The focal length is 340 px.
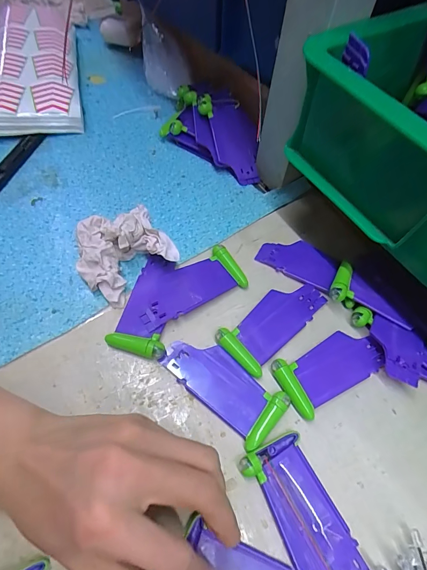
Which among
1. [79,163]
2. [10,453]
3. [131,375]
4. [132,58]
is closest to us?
[10,453]

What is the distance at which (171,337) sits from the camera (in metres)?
0.259

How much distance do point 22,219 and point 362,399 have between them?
0.318m

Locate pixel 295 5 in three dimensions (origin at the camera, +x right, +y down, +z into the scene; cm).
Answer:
(5.6, -19.2, 23.6)

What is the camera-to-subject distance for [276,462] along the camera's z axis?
21.8 centimetres

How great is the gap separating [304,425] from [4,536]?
0.631 feet

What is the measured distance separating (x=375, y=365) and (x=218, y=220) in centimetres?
17.9

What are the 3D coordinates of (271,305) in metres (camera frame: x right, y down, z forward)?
(0.046, 0.016, 0.275)

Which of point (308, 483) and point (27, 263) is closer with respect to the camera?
point (308, 483)

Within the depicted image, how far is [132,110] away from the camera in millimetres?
392

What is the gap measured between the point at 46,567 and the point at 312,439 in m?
0.171

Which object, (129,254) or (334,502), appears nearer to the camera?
(334,502)

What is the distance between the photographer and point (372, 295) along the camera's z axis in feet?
0.887

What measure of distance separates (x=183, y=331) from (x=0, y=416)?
12.6cm

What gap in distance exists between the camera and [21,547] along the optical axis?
195mm

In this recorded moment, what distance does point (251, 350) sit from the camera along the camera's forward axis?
25.3 centimetres

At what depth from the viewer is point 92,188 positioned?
1.086 ft

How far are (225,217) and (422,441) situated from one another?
0.232 meters

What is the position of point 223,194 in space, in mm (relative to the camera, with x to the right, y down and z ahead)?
(10, -89, 335)

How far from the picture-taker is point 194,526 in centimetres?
20.1

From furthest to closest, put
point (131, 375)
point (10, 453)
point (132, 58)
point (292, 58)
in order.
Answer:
1. point (132, 58)
2. point (292, 58)
3. point (131, 375)
4. point (10, 453)

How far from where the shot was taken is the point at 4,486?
0.175 meters

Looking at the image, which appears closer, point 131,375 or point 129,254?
point 131,375
